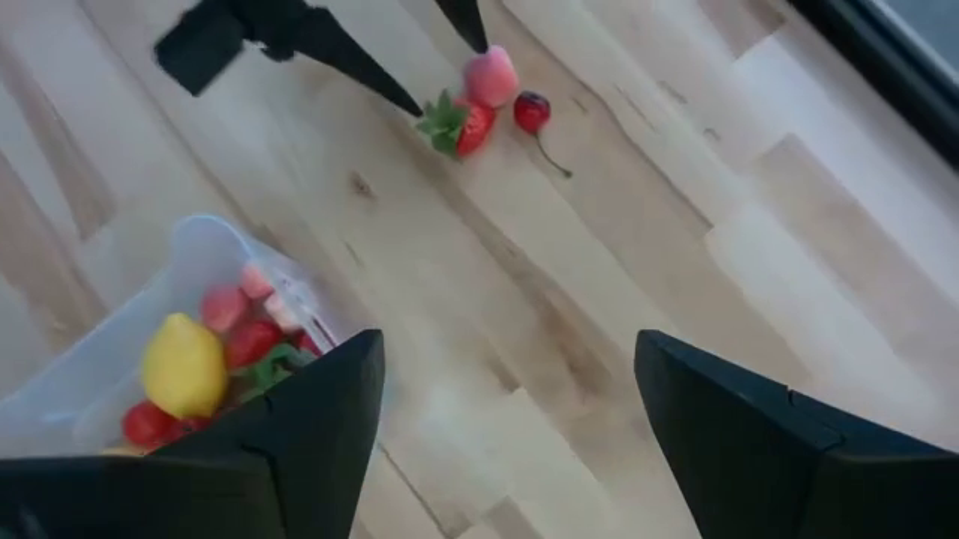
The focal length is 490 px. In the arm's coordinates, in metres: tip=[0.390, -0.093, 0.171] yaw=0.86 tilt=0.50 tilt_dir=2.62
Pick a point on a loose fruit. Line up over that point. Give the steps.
Loose fruit: at (466, 123)
Where the gripper would land: (527, 339)
Error right in the image: about -0.032 m
Error up in the image: about 0.119 m
Image right, in the arm's axes = (cos(yaw), sin(yaw)) = (cos(0.86), sin(0.86)) = (0.652, 0.758)
Image up, in the arm's axes = (-sin(yaw), cos(yaw)) = (-0.758, 0.652)
Move = error right * image right + error up * image up = -0.032 * (0.652, 0.758) + 0.119 * (-0.758, 0.652) = (-0.111, 0.053) m
Goal = tip + move = (0.390, -0.093) + (-0.111, 0.053) = (0.279, -0.040) m
Distance to move = sqrt((-0.111)^2 + 0.053^2) = 0.123 m
Already lined up (within 0.02 m)? 0.123 >= 0.02, so no
